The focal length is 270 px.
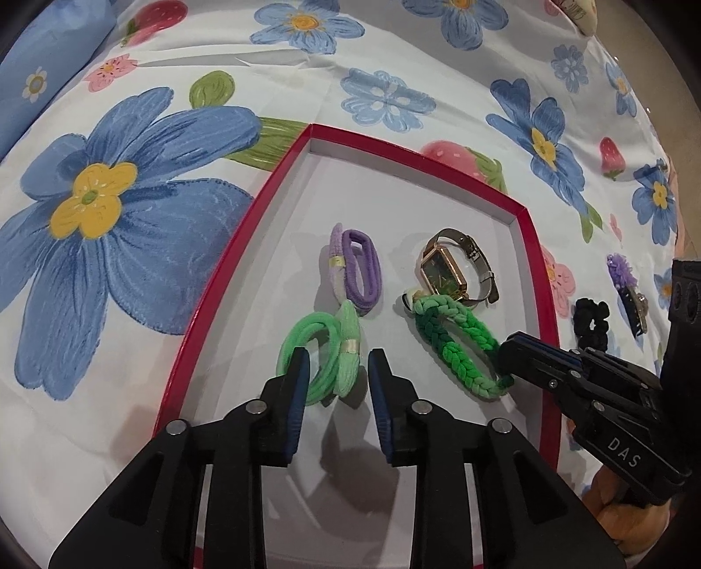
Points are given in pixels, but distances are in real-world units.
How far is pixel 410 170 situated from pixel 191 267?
0.18 m

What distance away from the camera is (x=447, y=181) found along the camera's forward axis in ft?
0.68

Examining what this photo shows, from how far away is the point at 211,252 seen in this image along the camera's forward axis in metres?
0.14

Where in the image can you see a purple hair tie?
(357,269)

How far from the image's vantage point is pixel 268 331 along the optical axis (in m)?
0.13

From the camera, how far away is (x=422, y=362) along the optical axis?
14.4 centimetres

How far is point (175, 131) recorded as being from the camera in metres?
0.17

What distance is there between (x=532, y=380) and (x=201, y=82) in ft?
1.22

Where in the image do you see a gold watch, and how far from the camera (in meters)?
(456, 267), 0.151 meters

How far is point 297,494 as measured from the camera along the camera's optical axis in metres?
0.10

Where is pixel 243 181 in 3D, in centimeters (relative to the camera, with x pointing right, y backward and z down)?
(-6.2, -16.2, -7.1)

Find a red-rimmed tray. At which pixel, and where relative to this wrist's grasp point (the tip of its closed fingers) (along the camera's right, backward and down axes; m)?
(246,245), offset (-0.050, -0.010, -0.058)

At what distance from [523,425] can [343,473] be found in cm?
12.6

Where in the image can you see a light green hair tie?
[329, 366]

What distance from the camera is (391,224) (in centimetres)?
18.6

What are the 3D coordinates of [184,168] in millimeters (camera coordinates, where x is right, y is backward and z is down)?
(-108, -155, -84)

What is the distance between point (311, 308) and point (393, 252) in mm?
69

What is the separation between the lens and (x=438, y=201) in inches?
8.28

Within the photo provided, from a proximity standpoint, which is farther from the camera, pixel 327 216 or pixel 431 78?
pixel 431 78

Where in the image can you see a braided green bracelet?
(460,346)

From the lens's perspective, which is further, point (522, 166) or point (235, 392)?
point (522, 166)

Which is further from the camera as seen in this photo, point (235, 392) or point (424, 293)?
point (424, 293)
